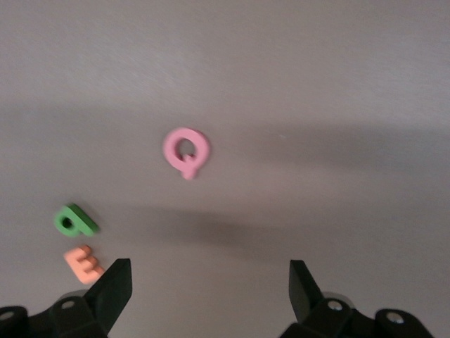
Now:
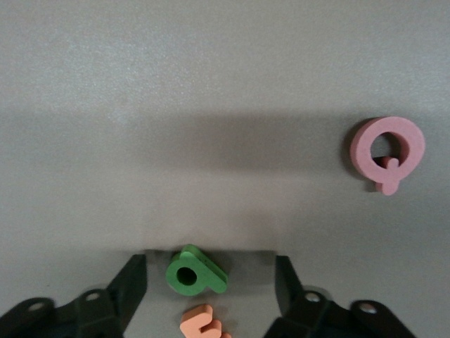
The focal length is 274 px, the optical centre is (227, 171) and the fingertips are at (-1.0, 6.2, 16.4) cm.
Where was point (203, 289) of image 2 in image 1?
[78, 233]
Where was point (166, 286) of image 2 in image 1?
[54, 228]
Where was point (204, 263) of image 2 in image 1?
[76, 214]
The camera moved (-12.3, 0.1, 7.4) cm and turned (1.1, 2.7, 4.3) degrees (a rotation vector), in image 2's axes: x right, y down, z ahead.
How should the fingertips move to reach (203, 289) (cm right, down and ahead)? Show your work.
Match in image 1: (78, 233)
Lens distortion: small
Without the rotation = (78, 233) rotated by (-1.1, -2.7, -4.3) degrees = (66, 252)
Parallax in x = 66 - 203 = -137 px
Pixels from centre = 66 - 227 = -161 px
Depth = (focal length * move right - pixels from centre * move ahead) / parallax = (274 * (-12.3) - (-161) * 7.4) / (-137) = (-3370.2 - (-1191.4)) / (-137) = -2178.8 / (-137) = 15.9 cm
Right of the camera = (x - centre x) * depth / focal length = (203 - 227) * 15.9 / 274 = -1.4 cm
Down from the camera = (y - centre y) * depth / focal length = (289 - 171) * 15.9 / 274 = 6.8 cm
From the fingertips = (right, down, depth) - fingertips = (-1.4, 6.8, 15.9) - (-1.0, 6.2, 16.4) = (-0.4, 0.6, -0.5) cm
Between the fingers? yes
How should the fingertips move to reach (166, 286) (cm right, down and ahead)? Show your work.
Match in image 1: (54, 228)
Lens distortion: small
Without the rotation = (54, 228) rotated by (-1.1, -2.7, -4.3) degrees = (40, 249)
Parallax in x = 40 - 166 = -126 px
Pixels from centre = 40 - 227 = -187 px
Depth = (focal length * move right - pixels from centre * move ahead) / parallax = (274 * (-12.3) - (-187) * 7.4) / (-126) = (-3370.2 - (-1383.8)) / (-126) = -1986.4 / (-126) = 15.8 cm
Right of the camera = (x - centre x) * depth / focal length = (166 - 227) * 15.8 / 274 = -3.5 cm
Down from the camera = (y - centre y) * depth / focal length = (286 - 171) * 15.8 / 274 = 6.6 cm
From the fingertips = (right, down, depth) - fingertips = (-3.5, 6.6, 15.8) - (-1.0, 6.2, 16.4) = (-2.5, 0.4, -0.6) cm
Between the fingers? maybe
